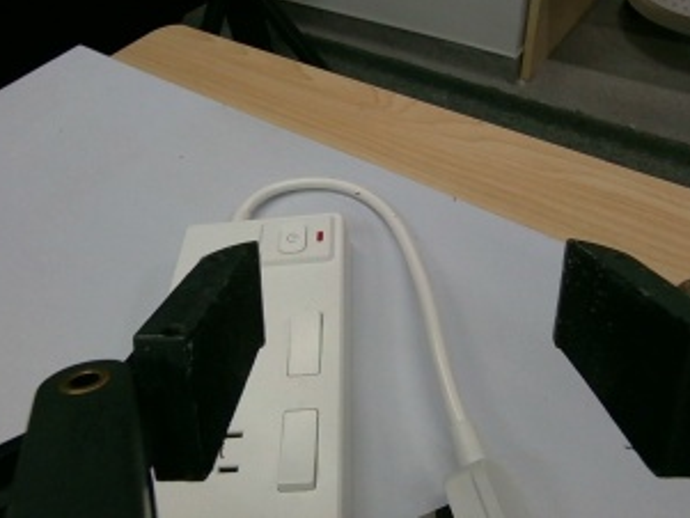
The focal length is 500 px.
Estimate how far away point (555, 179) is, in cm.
32.4
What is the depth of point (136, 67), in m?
0.474
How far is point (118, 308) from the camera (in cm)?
26.9
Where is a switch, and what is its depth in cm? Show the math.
Position in the image: (306, 322)
Edge pixels: (303, 375), (306, 313)
Size in the image = √((306 - 303)² + (375 - 313)²) = 62 px
True size ≈ 2.8 cm
Depth = focal length · true size / size in the image = 500 · 2.8 / 62 = 22.6 cm
